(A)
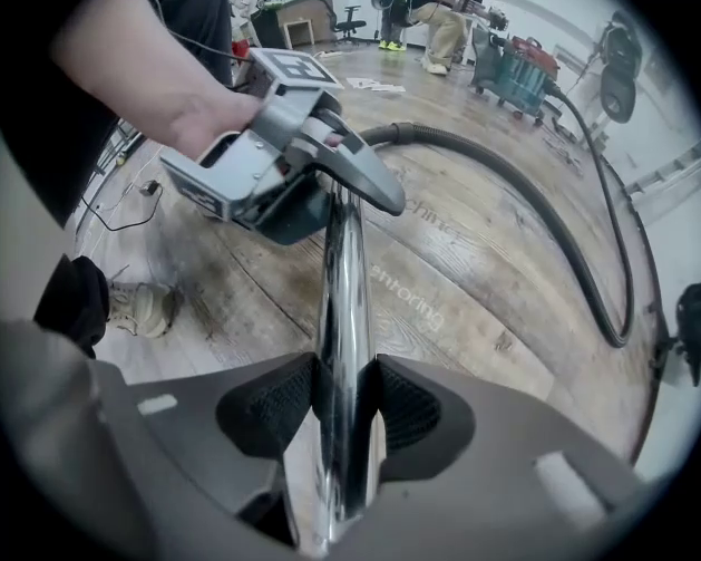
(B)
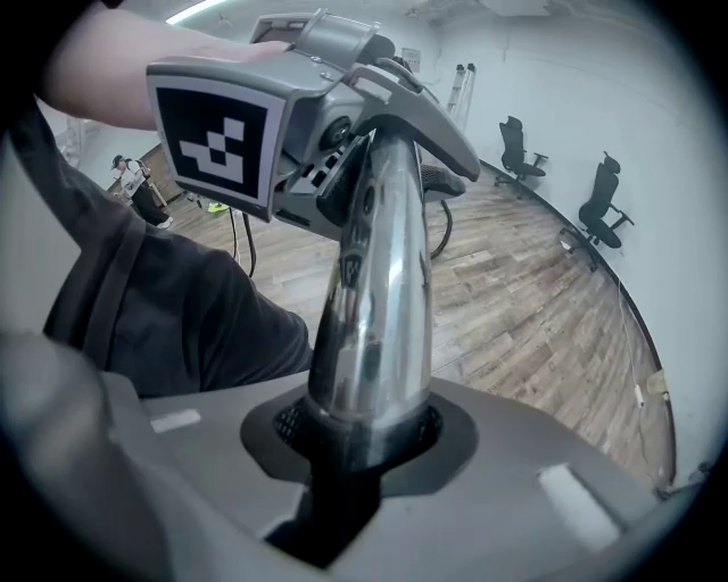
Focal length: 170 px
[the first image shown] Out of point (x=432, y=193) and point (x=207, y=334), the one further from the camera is point (x=432, y=193).
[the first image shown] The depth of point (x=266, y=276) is 25.0 cm.
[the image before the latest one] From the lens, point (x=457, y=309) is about 21.9 cm away.
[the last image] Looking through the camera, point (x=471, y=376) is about 70.5 cm away.
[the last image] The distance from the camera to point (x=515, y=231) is 132.8 cm.
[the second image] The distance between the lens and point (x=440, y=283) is 101.7 cm.
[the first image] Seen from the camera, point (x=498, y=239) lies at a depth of 24.6 cm.
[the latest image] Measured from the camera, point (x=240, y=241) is 135.3 cm away.
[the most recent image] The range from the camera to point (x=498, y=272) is 105.1 cm.
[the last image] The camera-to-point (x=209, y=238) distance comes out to 143.1 cm.
